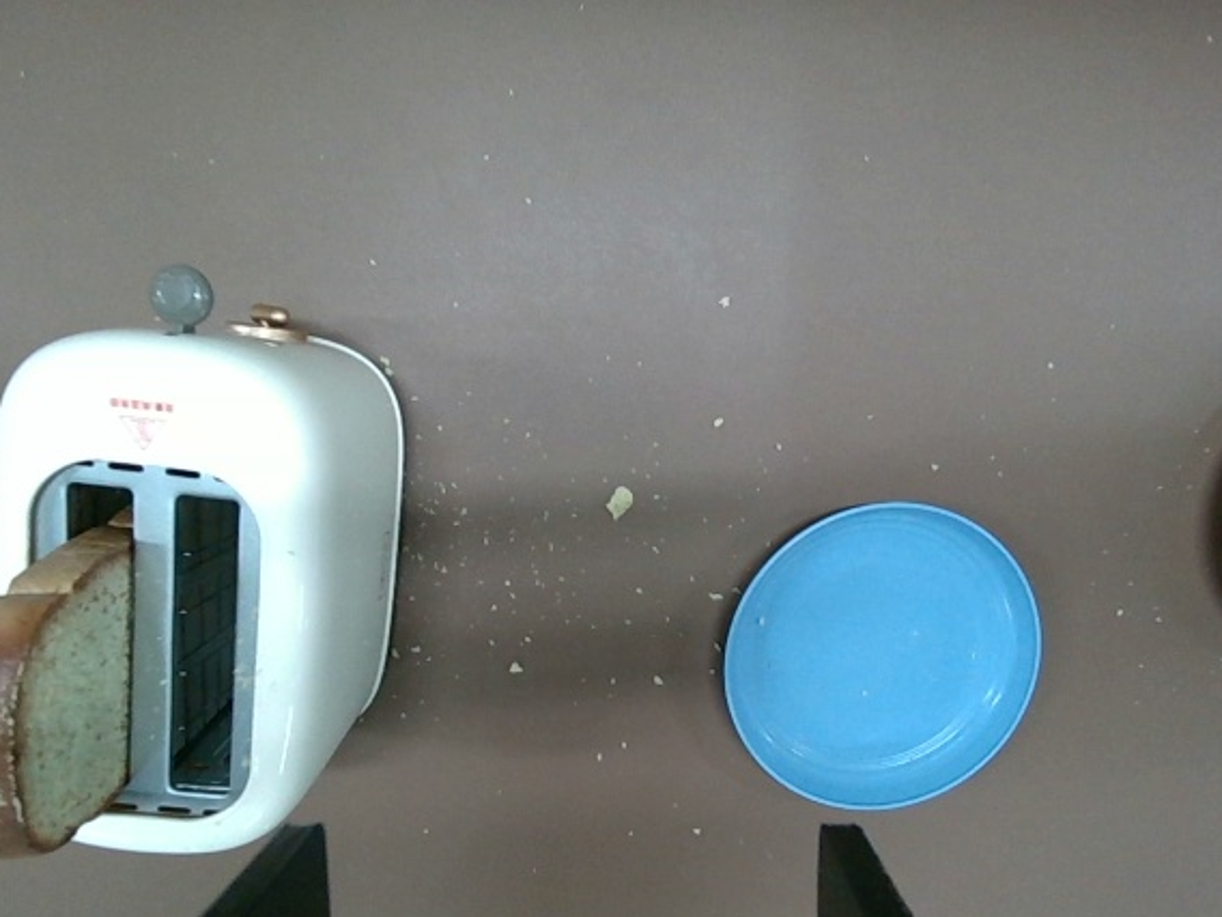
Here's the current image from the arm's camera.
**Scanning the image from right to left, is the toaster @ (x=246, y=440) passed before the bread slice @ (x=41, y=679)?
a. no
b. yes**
b

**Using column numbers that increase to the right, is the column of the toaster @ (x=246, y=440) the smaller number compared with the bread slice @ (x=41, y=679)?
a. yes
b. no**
b

